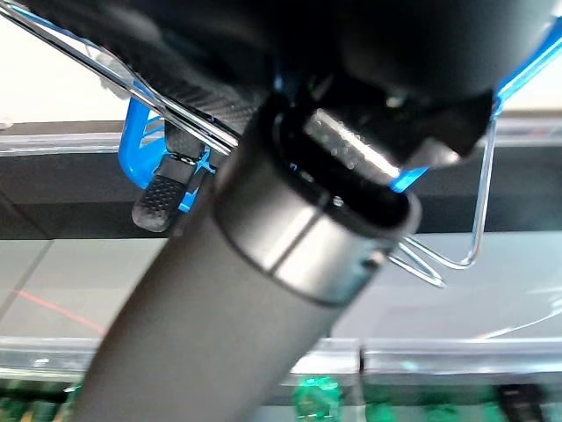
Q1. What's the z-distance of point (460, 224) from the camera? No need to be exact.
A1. 72 cm from the camera.

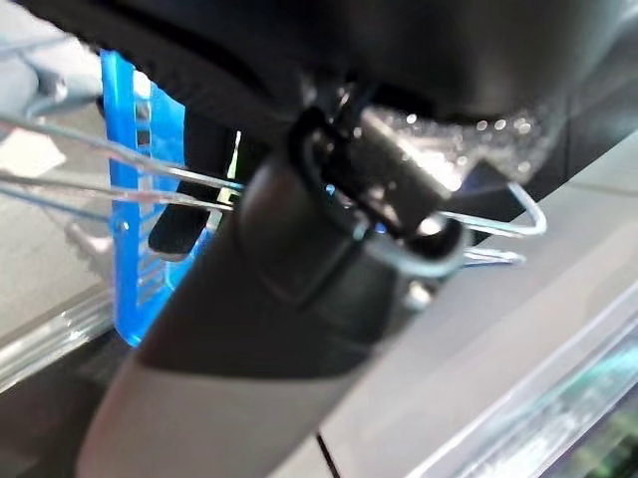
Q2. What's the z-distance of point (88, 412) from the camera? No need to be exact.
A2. 46 cm from the camera.

